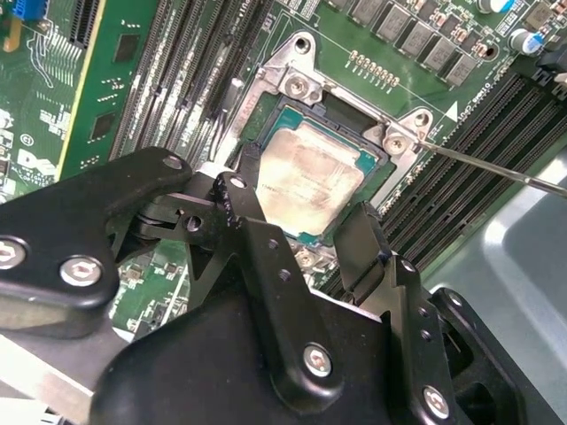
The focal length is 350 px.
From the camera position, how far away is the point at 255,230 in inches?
3.43

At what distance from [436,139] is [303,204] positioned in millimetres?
62

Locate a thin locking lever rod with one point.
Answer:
[487,166]

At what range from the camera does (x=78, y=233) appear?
6.7cm

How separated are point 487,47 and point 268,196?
0.10 metres

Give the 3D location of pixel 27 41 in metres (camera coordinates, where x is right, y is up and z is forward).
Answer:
(-0.092, 0.061, 0.126)

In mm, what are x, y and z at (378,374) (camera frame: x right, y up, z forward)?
(21, -35, 75)

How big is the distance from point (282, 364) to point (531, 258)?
137 mm

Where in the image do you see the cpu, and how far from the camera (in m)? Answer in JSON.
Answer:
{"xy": [311, 178], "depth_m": 0.146}

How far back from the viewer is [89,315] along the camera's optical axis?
5.8cm

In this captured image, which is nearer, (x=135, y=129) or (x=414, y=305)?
(x=414, y=305)

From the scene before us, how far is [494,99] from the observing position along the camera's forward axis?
0.437 feet

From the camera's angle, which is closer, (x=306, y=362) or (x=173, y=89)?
(x=306, y=362)

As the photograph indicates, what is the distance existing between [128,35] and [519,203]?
0.17 m

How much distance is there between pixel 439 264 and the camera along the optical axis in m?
0.18

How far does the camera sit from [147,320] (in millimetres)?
208

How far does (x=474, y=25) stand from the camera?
0.12m

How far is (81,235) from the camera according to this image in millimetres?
67

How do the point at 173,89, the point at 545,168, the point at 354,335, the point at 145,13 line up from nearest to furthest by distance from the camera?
the point at 354,335, the point at 145,13, the point at 173,89, the point at 545,168
